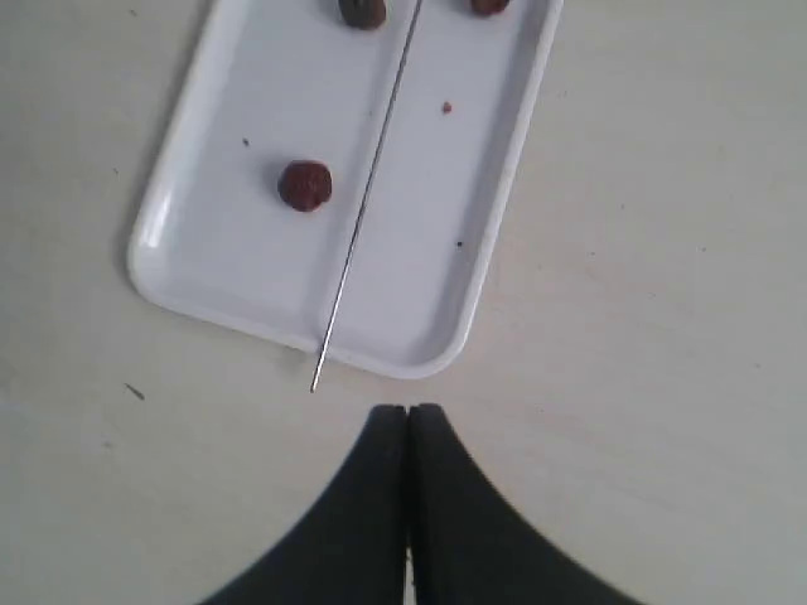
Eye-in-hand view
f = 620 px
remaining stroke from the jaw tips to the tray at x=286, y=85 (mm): 263
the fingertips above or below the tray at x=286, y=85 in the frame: below
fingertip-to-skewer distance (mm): 260
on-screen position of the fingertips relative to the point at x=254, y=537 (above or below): above
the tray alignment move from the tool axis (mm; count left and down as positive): (63, -53)
